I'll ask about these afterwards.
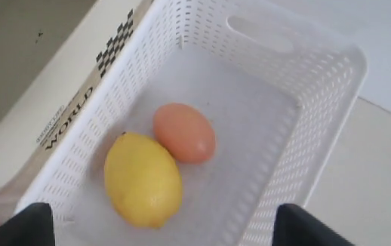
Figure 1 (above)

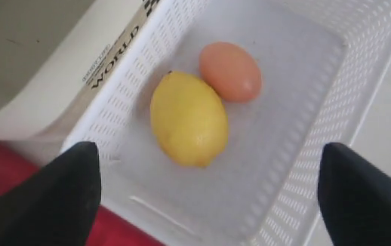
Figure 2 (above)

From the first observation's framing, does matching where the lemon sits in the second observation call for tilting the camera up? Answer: No
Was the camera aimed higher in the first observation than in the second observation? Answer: Yes
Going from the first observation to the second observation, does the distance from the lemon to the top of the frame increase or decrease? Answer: Decrease
